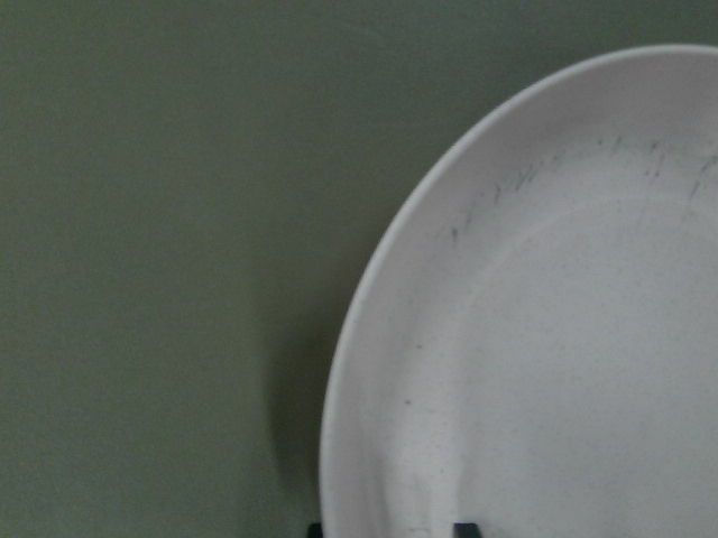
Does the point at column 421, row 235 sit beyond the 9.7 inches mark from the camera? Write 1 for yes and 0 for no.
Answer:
0
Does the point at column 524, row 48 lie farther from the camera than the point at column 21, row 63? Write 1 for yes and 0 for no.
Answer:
1
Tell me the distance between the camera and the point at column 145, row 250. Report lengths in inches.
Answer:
about 5.7 inches
